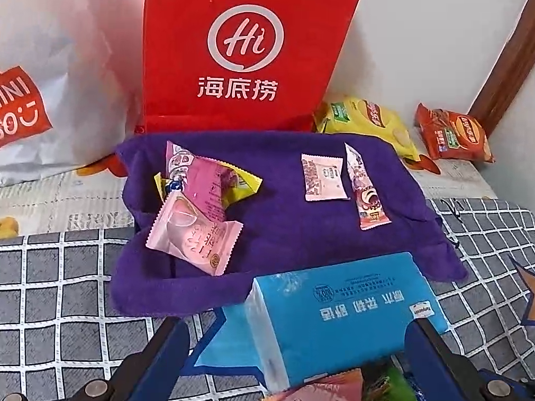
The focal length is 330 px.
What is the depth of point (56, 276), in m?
0.240
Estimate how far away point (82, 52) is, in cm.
23.3
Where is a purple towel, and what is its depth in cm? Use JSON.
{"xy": [289, 234], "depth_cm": 34.5}
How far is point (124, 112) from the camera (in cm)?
34.1
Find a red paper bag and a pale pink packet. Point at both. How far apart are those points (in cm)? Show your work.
Red paper bag: pixel (248, 21), depth ≈ 29.0 cm
Pale pink packet: pixel (183, 231), depth ≈ 25.6 cm
Offset in the image plane ≈ 22.9 cm
Depth offset = 29.0 − 25.6 = 3.4 cm
Straight-line distance = √(offset in the image plane² + depth offset²) = √(22.9² + 3.4²) = 23.2 cm
